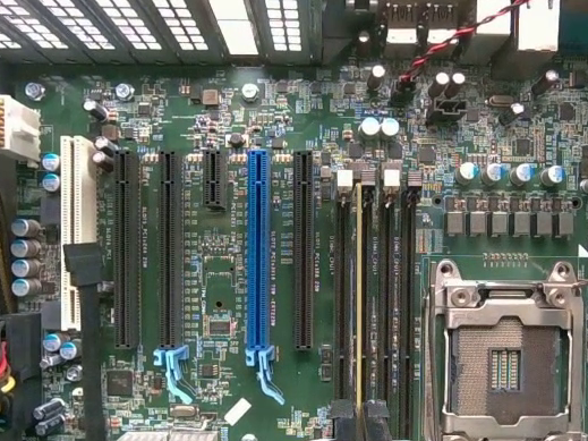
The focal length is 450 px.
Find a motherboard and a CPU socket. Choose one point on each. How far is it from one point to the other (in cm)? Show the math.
Motherboard: at (320, 235), depth ≈ 21.5 cm
CPU socket: at (513, 333), depth ≈ 21.4 cm
Offset in the image plane ≈ 10.5 cm
Depth offset = 21.5 − 21.4 = 0.1 cm
Total distance = √(offset in the image plane² + depth offset²) = √(10.5² + 0.1²) = 10.5 cm
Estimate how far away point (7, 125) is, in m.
0.189
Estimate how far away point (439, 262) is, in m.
0.215
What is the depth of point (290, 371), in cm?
21.6
